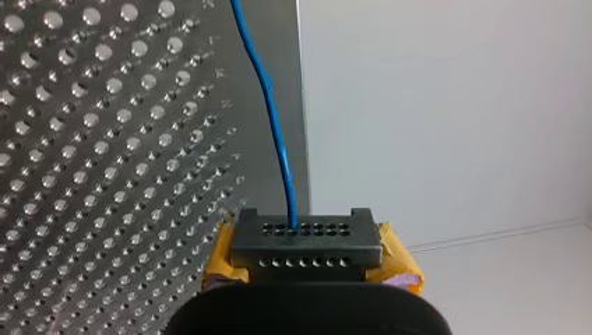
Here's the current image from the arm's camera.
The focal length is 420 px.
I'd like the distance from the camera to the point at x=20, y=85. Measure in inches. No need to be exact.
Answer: The depth is 9 inches.
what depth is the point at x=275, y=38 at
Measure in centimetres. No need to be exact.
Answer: Around 25 centimetres.
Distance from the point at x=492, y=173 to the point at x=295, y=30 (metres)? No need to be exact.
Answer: Somewhere around 1.14 metres.
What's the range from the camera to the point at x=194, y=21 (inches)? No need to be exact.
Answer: Estimated at 9 inches.
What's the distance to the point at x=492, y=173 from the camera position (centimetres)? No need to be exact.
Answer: It's about 123 centimetres away.
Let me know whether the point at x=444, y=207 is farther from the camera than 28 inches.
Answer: Yes
